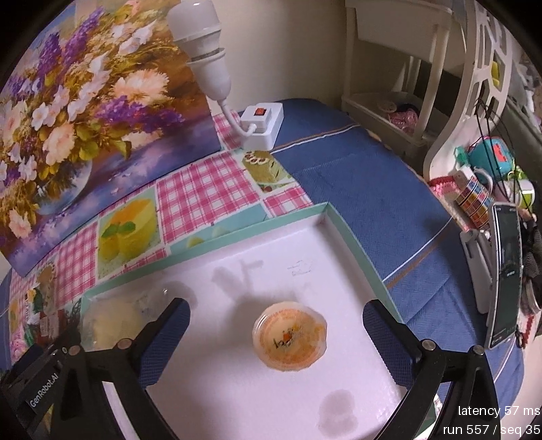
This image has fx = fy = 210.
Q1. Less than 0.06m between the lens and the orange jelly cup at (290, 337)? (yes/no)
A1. No

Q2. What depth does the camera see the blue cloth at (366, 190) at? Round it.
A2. Approximately 0.24m

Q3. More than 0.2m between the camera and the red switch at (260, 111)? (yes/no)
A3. Yes

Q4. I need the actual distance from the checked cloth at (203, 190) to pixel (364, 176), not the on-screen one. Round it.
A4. Approximately 0.22m

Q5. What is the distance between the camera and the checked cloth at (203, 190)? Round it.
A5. Approximately 0.26m

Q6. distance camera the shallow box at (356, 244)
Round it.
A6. Approximately 0.17m

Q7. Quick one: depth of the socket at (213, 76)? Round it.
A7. Approximately 0.13m

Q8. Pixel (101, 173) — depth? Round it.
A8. Approximately 0.23m

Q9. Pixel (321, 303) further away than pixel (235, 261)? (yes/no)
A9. No

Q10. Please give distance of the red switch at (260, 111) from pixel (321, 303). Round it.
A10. Approximately 0.26m

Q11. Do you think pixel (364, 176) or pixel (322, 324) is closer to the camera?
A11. Pixel (322, 324)

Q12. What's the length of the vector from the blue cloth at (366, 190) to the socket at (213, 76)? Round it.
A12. Approximately 0.22m

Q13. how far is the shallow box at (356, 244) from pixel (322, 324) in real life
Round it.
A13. Approximately 0.08m

